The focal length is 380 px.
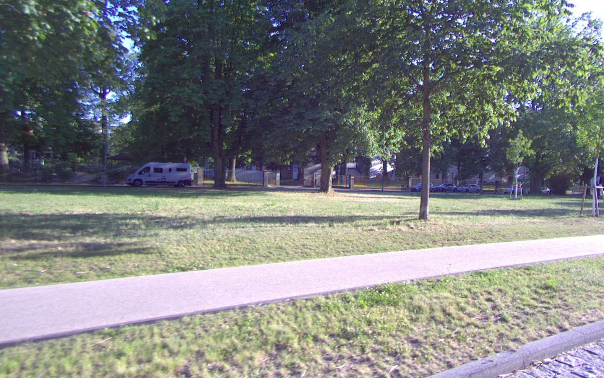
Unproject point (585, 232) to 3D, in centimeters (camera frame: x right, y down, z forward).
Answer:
(829, 122, 1058)

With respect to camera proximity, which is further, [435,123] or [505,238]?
[435,123]

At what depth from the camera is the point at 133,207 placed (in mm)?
12319

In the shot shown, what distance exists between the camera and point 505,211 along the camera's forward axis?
16.1m

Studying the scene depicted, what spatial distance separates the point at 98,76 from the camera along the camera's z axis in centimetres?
746

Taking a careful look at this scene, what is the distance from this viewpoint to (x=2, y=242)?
6.04m

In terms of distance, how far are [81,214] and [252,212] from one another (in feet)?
15.0

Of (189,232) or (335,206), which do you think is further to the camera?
(335,206)

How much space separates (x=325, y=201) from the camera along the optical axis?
1844 cm

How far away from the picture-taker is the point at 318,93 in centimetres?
1083

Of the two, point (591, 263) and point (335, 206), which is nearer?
point (591, 263)

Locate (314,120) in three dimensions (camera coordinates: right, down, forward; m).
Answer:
(0.82, -4.01, 22.96)

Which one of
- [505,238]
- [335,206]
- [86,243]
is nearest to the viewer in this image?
[86,243]

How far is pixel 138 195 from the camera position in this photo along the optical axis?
16985 millimetres

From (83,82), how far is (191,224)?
3818 mm

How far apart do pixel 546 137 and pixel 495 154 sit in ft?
17.4

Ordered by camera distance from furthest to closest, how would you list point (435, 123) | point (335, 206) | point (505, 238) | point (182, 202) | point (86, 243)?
point (335, 206), point (182, 202), point (435, 123), point (505, 238), point (86, 243)

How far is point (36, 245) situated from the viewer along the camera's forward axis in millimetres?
6116

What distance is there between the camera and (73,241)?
6.46m

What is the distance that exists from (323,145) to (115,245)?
1859 cm

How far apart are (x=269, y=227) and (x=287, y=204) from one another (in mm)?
6750

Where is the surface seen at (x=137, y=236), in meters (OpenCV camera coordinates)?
(-3.02, 0.83, 7.14)

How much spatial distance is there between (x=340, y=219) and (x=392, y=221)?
4.85ft
